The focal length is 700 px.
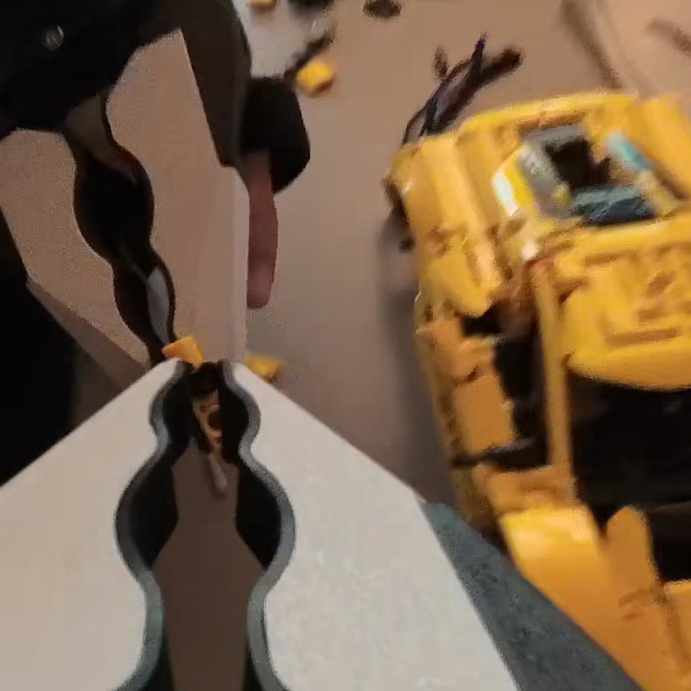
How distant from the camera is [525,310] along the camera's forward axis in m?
0.266

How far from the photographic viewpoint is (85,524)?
0.085 m

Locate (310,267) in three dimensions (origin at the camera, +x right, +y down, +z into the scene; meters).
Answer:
(-0.021, -0.034, 0.341)

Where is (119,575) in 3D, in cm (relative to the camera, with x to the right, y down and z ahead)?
(-2.7, 2.8, 7.7)

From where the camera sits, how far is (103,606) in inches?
2.86

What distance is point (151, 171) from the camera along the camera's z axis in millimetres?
173

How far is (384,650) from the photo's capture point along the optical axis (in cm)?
7.3

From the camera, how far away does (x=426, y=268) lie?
291 mm

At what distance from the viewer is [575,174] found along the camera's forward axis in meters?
0.303

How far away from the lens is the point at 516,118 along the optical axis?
0.319 metres

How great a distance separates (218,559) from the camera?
10.04 inches
